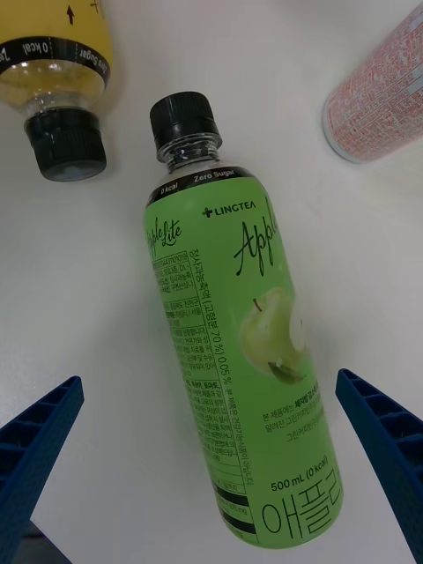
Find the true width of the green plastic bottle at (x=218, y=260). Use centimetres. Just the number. 5.8
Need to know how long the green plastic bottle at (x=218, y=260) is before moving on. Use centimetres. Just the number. 20.3
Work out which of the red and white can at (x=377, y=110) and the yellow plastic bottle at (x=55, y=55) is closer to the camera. yellow plastic bottle
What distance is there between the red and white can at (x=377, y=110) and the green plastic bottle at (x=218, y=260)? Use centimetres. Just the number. 11.7
